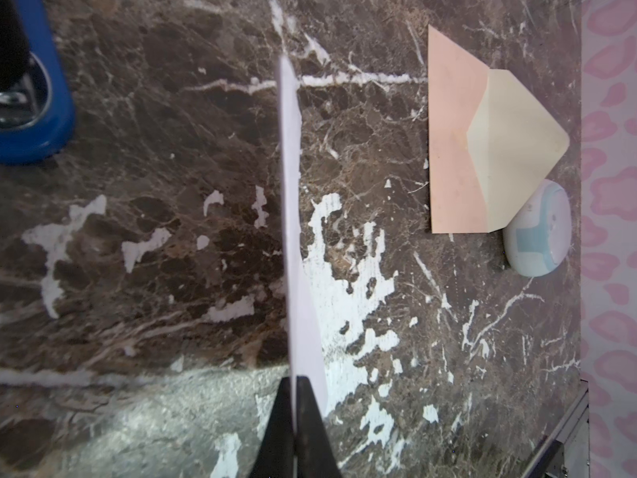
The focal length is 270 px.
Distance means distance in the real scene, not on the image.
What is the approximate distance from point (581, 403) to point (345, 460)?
0.64 m

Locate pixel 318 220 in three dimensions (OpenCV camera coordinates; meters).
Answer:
(-0.001, -0.010, 0.161)

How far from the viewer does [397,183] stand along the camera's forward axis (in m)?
0.21

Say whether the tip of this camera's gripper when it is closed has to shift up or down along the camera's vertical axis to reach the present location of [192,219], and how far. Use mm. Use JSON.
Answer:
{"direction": "up", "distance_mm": 59}

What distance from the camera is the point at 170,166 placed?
11.0cm

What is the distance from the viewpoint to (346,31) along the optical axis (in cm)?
17.4

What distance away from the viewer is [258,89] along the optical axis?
136mm

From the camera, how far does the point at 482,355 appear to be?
30.0cm

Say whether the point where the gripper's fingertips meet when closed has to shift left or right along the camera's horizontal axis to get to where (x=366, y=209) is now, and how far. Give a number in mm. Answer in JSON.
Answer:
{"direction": "right", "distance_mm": 42}

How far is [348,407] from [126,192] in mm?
171

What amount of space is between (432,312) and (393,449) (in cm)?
10.3

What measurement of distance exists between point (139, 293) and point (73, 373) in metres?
0.03

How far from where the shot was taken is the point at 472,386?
0.29 meters

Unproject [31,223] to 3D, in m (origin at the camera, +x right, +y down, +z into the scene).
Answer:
(-0.099, -0.005, 0.082)

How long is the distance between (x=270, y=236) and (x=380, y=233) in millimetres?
88

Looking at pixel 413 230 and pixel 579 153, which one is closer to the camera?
pixel 413 230

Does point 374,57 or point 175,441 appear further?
point 374,57

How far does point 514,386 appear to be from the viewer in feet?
1.16

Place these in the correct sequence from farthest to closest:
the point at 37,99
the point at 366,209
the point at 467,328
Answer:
the point at 467,328, the point at 366,209, the point at 37,99

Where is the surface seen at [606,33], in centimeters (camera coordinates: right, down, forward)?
(53.7, -36.1, 56.0)

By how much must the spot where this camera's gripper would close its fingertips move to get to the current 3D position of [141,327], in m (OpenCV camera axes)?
(-0.063, -0.017, 0.010)

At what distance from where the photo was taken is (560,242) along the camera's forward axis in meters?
0.32

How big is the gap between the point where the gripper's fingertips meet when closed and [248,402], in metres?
0.05

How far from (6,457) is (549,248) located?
411mm

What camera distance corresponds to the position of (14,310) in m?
0.08

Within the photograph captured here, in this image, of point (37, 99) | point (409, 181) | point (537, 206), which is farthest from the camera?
point (537, 206)

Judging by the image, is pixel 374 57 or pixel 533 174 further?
pixel 533 174
